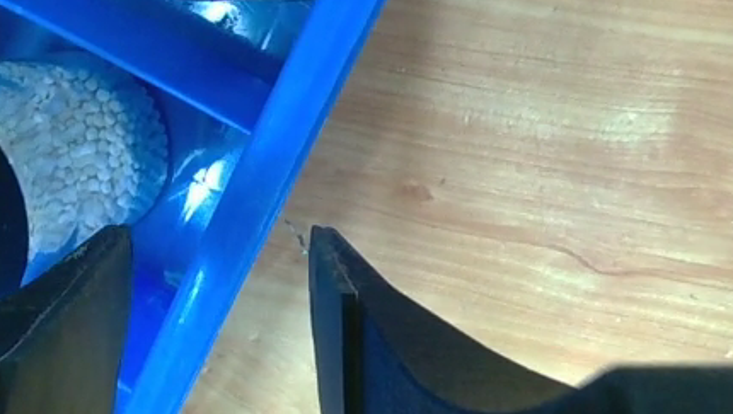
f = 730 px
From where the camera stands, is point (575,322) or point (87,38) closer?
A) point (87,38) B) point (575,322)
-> A
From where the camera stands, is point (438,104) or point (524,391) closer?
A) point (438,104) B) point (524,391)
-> B
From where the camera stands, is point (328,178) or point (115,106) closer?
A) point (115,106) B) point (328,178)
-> A
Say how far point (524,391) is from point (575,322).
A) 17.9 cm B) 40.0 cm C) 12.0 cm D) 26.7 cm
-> A
